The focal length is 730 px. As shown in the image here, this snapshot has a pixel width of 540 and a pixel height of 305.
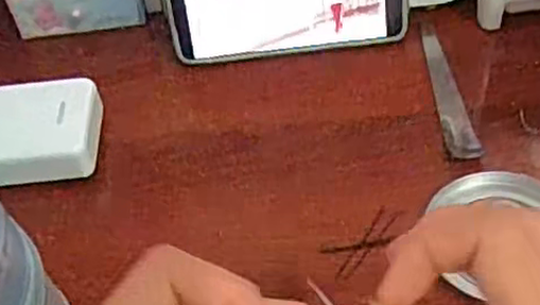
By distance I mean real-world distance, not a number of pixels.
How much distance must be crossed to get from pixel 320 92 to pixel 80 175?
0.18 metres

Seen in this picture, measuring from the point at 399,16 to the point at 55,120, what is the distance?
0.25m

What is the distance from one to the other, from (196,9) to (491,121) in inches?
8.46

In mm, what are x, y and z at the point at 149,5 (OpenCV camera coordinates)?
(-90, -110, 565)

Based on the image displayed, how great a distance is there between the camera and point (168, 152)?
0.51 meters

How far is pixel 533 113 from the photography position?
476mm

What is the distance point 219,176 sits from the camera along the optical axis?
1.668 feet

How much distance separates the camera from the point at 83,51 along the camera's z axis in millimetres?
578

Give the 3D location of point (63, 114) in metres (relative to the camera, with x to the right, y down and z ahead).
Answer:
(-0.129, -0.024, 0.470)

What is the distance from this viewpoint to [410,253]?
198 millimetres

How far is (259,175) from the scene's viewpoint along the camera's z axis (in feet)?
1.69

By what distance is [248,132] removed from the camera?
1.724ft

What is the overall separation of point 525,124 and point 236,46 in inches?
8.22

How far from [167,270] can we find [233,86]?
358 mm

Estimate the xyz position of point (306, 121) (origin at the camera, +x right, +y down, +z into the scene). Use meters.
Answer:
(0.026, -0.022, 0.531)

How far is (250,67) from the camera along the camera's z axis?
0.55 m

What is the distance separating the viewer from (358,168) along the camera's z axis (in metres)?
0.52
